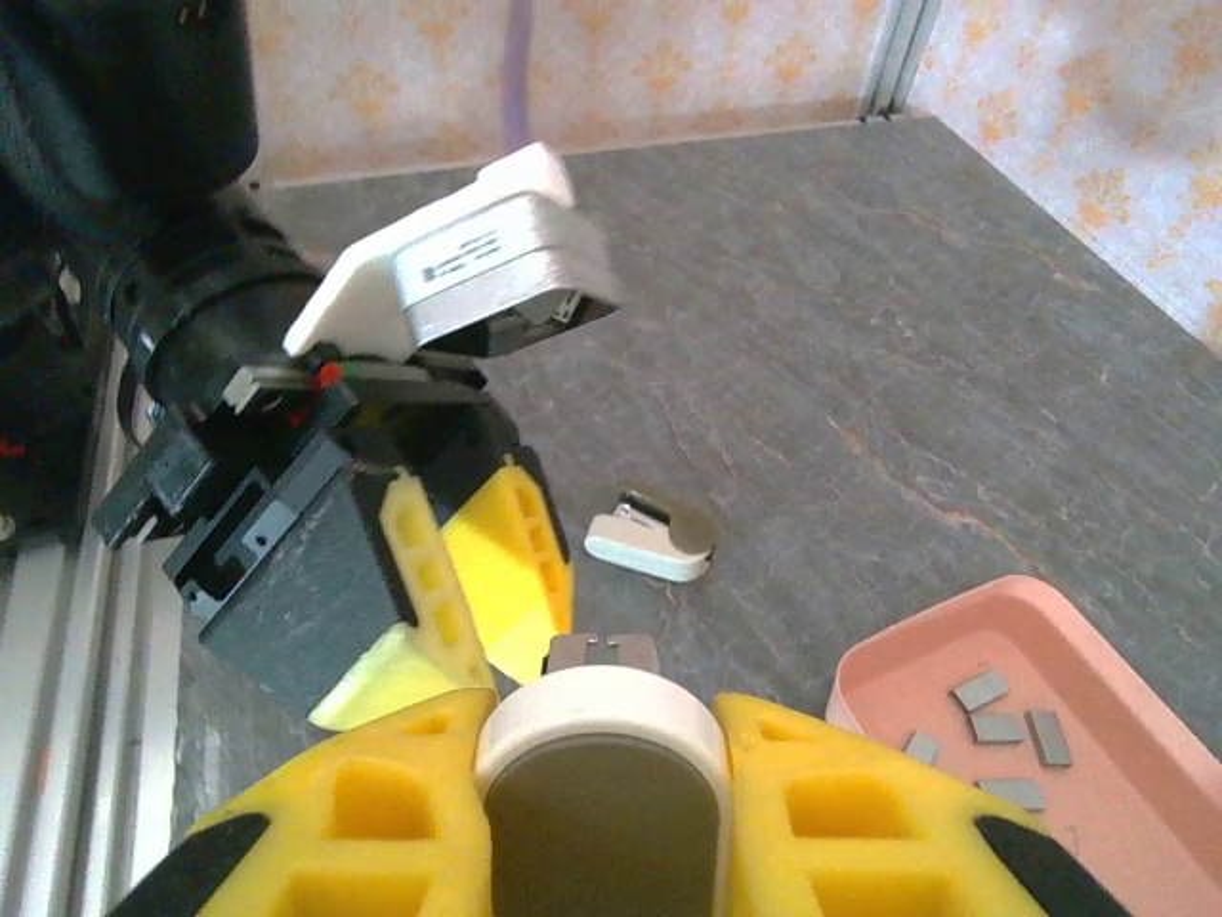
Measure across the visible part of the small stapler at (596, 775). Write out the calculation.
Actual span ~ 2.5 cm
Edge pixels: (474, 775), (732, 775)
Span in the image = 732 - 474 = 258 px
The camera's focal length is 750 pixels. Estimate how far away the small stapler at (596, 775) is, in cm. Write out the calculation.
Depth = focal length * actual span / span in the image = 750 * 2.5 / 258 = 7.3 cm
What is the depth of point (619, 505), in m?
0.406
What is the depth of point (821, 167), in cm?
68.9
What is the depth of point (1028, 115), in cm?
66.6
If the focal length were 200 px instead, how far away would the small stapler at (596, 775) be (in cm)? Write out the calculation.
Depth = focal length * actual span / span in the image = 200 * 2.5 / 258 = 1.9 cm
